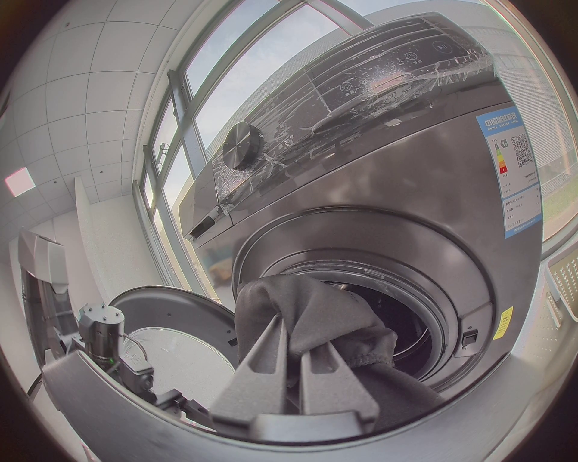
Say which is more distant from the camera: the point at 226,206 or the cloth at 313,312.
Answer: The point at 226,206
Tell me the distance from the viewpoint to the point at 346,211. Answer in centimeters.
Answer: 14.6 cm
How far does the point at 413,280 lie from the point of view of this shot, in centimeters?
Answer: 13.4 cm
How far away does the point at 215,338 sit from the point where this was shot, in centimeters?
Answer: 26.9 cm
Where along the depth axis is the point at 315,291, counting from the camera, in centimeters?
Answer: 8.4 cm
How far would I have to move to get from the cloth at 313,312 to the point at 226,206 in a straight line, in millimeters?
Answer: 197 mm
